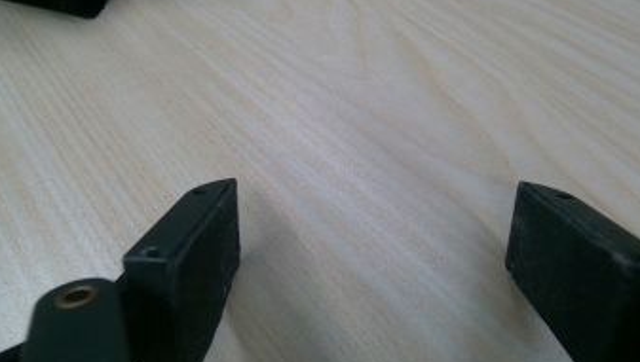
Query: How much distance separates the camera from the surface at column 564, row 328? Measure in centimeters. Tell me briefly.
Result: Measured from the camera, the surface at column 564, row 328 is 7.0 cm away.
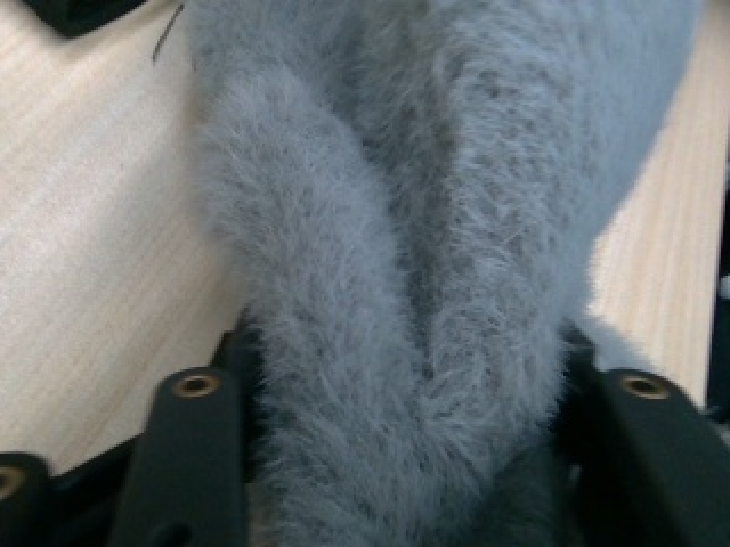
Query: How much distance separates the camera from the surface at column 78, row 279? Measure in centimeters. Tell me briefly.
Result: Measured from the camera, the surface at column 78, row 279 is 10.0 cm away.
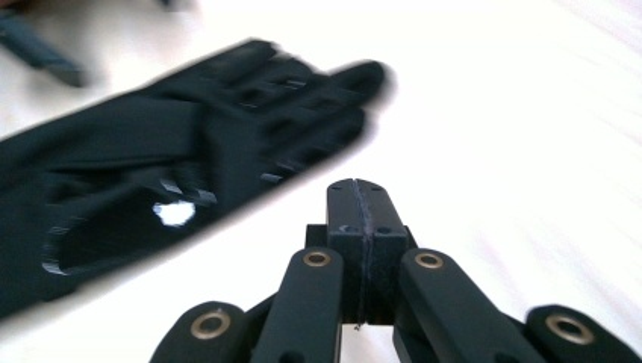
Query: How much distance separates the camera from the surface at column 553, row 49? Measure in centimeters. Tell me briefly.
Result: Measured from the camera, the surface at column 553, row 49 is 18.8 cm away.
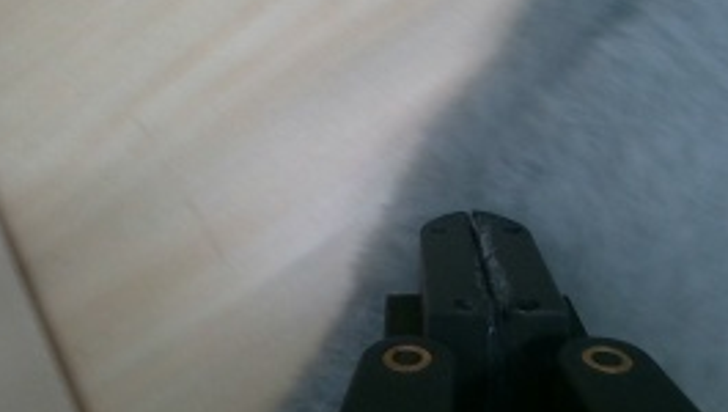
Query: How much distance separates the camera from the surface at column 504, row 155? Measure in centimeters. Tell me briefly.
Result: Measured from the camera, the surface at column 504, row 155 is 13.7 cm away.
